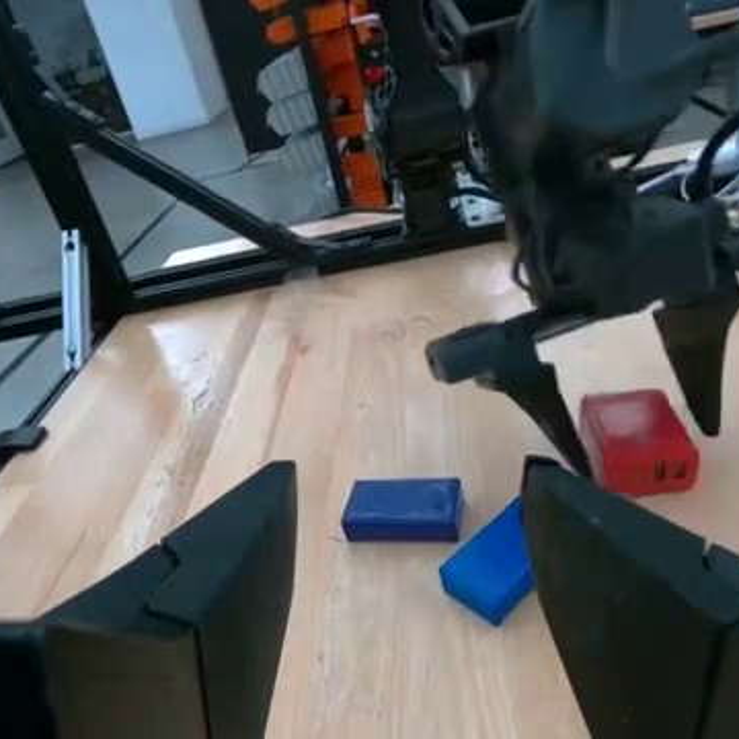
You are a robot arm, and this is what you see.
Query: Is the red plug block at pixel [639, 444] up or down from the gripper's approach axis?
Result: down
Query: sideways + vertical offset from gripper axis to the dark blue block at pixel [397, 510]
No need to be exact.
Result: right 2 centimetres, down 14 centimetres
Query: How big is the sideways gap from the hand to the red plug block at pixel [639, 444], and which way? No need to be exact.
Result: right 14 centimetres
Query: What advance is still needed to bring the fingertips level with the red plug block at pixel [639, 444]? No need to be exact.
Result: about 21 centimetres
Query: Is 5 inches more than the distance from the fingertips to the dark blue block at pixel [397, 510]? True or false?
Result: false
